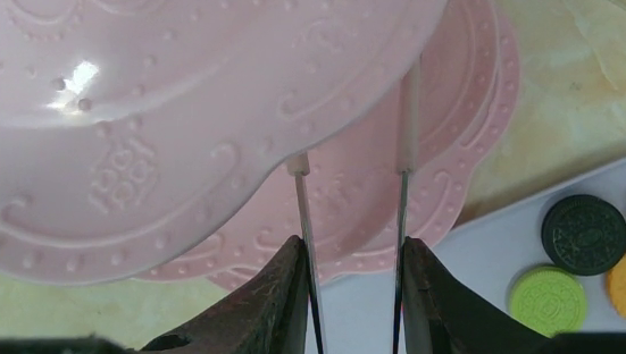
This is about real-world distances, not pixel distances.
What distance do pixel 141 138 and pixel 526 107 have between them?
0.244m

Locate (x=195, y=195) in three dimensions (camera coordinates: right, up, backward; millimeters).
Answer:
(-18, -3, -81)

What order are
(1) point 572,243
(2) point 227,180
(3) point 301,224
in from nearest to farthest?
(2) point 227,180
(3) point 301,224
(1) point 572,243

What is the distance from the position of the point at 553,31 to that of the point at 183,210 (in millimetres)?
261

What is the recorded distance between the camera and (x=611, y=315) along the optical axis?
26.9 cm

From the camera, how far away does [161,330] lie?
31.9cm

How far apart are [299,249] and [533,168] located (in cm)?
19.6

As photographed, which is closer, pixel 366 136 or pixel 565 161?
pixel 366 136

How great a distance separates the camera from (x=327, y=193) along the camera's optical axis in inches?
7.06

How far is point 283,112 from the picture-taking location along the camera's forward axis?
7.9 cm

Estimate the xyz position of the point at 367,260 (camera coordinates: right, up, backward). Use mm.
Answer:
(31, -47, -277)

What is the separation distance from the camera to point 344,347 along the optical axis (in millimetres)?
297

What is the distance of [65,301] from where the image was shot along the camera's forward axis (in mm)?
329

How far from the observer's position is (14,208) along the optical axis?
0.287 ft

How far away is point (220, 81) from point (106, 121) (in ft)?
0.068

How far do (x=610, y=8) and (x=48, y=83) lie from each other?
28.8 centimetres

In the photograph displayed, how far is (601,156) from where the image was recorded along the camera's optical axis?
0.876 feet

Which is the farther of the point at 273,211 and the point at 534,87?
the point at 534,87

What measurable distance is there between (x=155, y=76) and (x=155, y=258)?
3.0 centimetres

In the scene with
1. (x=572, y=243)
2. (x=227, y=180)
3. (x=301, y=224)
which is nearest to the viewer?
(x=227, y=180)

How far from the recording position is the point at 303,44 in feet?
0.263

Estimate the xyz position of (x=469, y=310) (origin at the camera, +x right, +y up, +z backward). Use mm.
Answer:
(28, -24, -85)

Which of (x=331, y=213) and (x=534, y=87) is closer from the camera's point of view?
(x=331, y=213)
